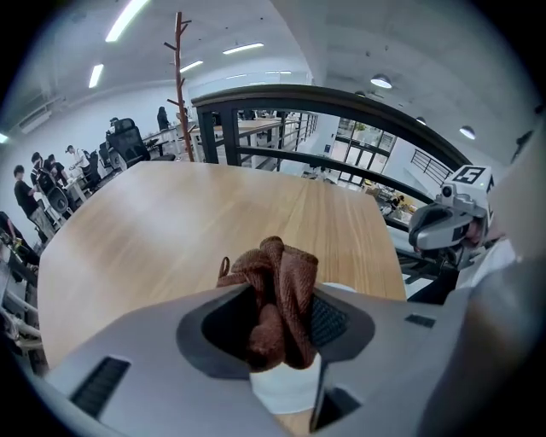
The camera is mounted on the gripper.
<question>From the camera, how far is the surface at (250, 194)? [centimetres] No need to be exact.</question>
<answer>approximately 32 cm</answer>
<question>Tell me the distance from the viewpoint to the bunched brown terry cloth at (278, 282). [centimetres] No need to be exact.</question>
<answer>approximately 10 cm</answer>
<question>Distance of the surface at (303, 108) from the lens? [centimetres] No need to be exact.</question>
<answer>approximately 33 cm</answer>
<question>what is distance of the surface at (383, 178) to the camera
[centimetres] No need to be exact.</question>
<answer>approximately 42 cm</answer>
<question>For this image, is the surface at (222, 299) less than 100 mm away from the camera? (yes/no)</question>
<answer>yes</answer>
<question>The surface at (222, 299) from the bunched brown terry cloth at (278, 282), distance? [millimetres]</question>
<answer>approximately 46 mm</answer>
